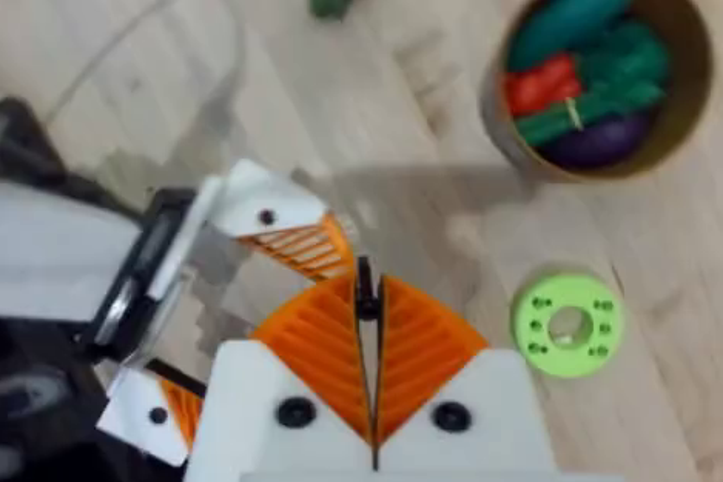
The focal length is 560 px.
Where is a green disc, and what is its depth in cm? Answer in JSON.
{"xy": [566, 319], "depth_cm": 48.1}
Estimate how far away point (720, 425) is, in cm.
49.8
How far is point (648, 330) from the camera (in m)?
0.49
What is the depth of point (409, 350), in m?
0.17
